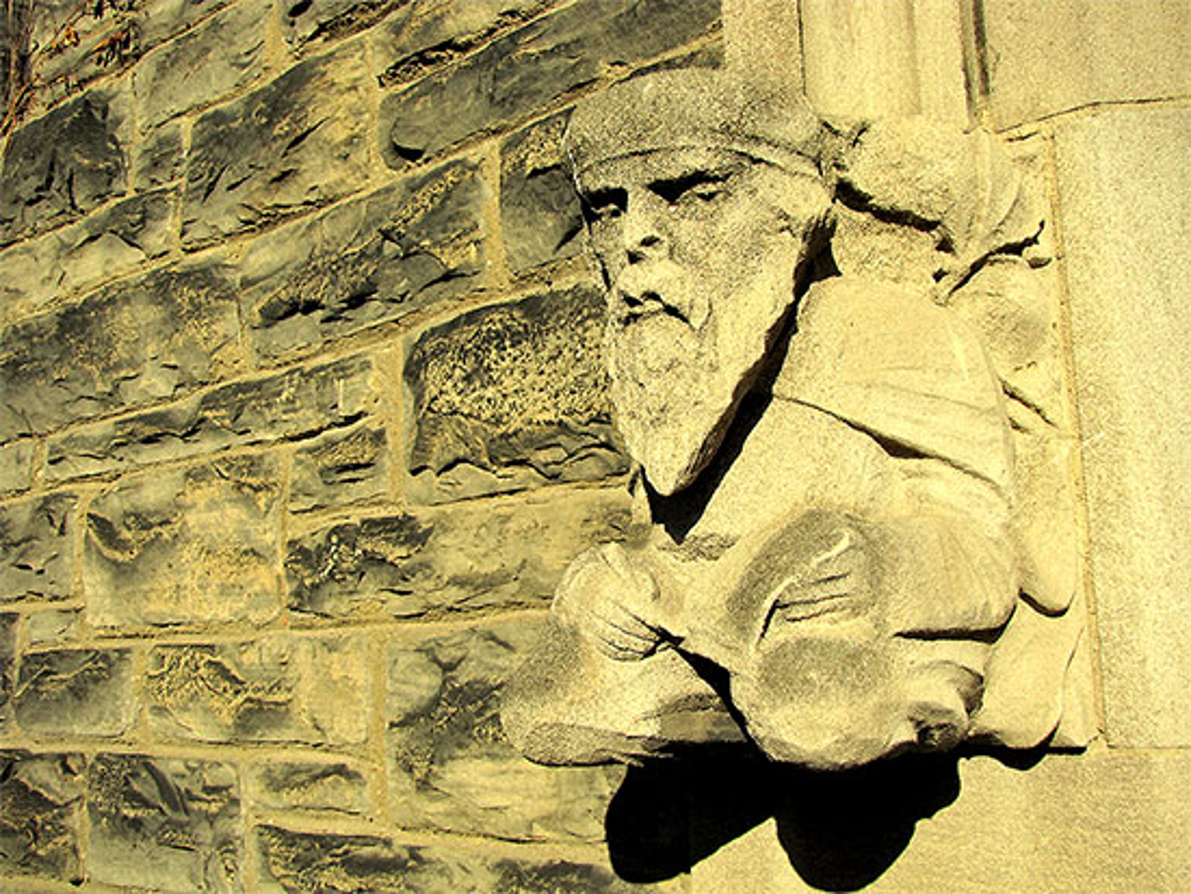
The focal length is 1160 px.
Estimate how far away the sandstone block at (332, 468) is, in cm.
254.3
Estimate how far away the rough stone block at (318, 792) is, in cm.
248.4
